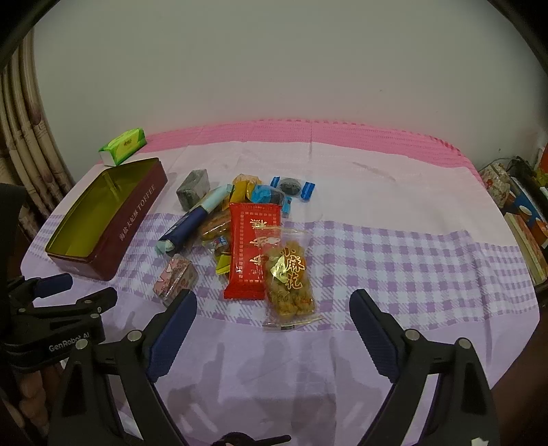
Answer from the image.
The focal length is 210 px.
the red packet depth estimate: 20.4cm
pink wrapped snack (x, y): <174, 278>
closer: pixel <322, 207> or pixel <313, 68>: pixel <322, 207>
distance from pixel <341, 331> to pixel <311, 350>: 3.1cm
